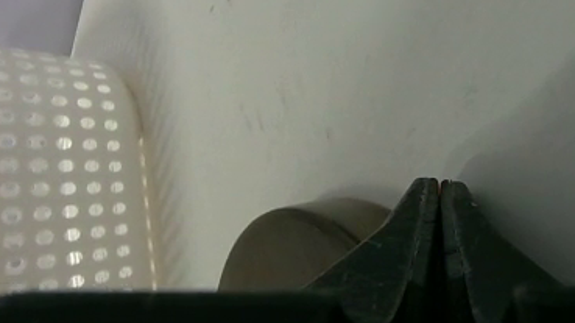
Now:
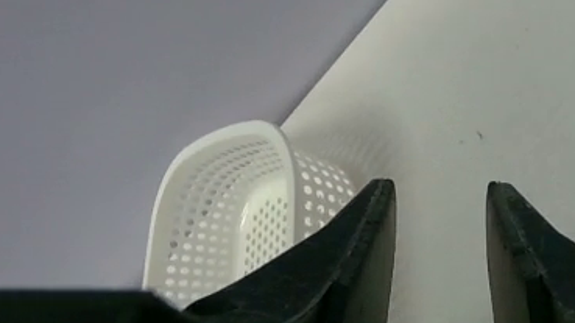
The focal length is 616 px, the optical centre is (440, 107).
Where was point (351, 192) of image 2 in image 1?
[109, 107]
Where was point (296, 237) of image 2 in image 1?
out of view
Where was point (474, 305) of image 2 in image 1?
hidden
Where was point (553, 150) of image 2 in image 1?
[307, 3]
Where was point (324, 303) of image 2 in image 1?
on the gripper
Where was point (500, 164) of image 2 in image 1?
[252, 40]
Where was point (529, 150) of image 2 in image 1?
[279, 9]
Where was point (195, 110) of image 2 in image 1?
out of view
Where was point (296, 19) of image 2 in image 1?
out of view
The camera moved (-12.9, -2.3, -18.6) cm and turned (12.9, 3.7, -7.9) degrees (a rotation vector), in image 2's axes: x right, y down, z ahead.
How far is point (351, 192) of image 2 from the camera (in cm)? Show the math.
In image 1: (109, 107)
Lens distortion: small
Without the rotation = (109, 107) rotated by (-12.9, -3.7, 7.9) degrees = (43, 199)
Disparity in x = 43 − 351 = -308 px
Pixels from centre = 43 − 440 = -397 px
Depth = (focal length × move right − pixels from centre × move ahead) / disparity = (616 × (-12.9) − (-397) × (-18.6)) / (-308) = (-7946.4 − 7384.2) / (-308) = -15330.6 / (-308) = 49.8 cm
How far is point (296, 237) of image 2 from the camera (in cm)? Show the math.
In image 1: out of view, so can't triangulate
Depth ≈ 42.3 cm
